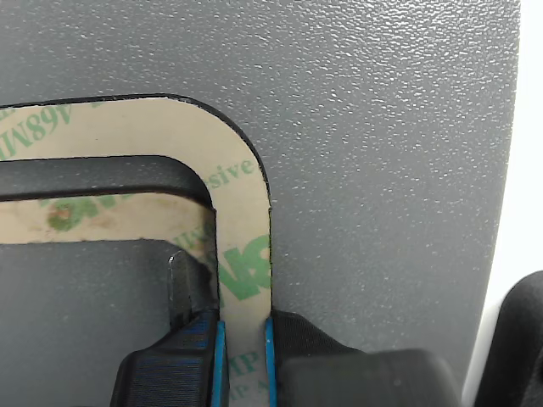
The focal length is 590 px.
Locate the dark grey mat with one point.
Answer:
(382, 152)

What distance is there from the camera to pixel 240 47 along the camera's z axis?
103 mm
